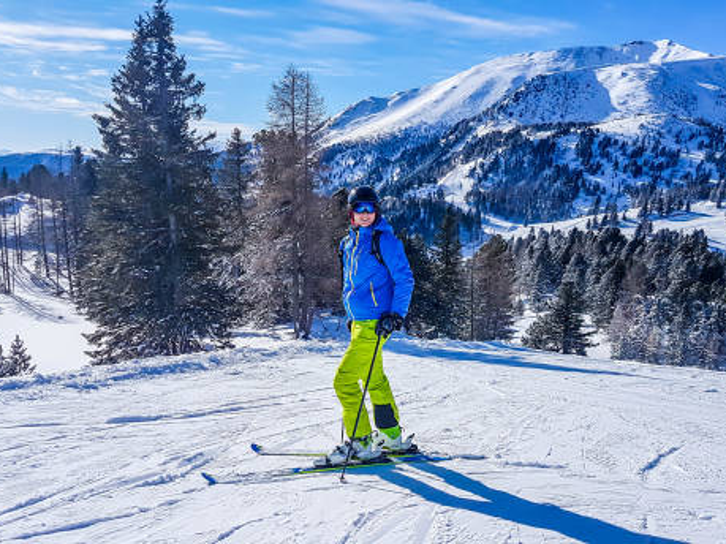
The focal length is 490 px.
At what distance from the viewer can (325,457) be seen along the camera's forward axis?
15.7 ft

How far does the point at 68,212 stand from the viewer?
58234 millimetres

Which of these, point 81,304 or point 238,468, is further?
point 81,304

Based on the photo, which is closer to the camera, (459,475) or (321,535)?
(321,535)

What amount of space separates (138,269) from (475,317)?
1092 inches

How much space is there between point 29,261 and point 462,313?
207 ft

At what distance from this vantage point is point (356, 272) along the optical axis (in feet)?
15.7

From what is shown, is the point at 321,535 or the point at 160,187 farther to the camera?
the point at 160,187

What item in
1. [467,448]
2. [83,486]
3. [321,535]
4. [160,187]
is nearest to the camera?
[321,535]

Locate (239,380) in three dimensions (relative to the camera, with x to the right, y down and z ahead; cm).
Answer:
(-214, 190, 879)

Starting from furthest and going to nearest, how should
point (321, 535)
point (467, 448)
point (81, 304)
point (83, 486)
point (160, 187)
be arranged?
point (81, 304)
point (160, 187)
point (467, 448)
point (83, 486)
point (321, 535)

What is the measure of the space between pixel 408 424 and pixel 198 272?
15912 millimetres

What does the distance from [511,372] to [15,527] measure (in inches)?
325

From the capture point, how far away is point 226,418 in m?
6.48

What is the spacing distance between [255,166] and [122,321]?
8028mm

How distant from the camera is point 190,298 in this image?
63.3 feet

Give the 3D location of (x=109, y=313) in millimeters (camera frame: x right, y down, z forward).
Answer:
(-10399, 1737, 21171)

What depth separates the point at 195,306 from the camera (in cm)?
1966

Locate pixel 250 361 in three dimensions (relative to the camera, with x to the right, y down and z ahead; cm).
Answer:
(-235, 189, 1061)

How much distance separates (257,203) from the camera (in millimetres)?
19305

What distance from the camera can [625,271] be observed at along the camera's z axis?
73.0 meters

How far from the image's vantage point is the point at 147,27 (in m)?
20.1

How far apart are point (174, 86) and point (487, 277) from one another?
28693mm
